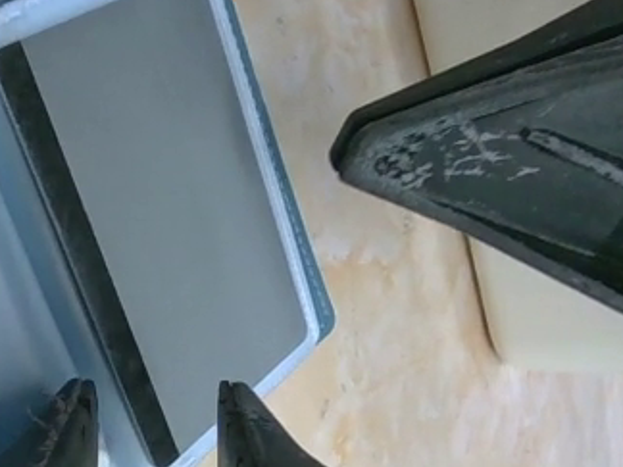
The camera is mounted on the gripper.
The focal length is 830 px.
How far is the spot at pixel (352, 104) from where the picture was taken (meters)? 0.272
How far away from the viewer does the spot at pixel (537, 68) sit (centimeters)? 17.1
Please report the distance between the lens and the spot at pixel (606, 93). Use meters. 0.173
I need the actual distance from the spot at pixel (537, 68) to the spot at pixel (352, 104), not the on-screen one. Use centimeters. 10.6
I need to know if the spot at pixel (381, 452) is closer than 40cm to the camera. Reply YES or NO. YES
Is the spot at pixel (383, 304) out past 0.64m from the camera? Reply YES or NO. NO
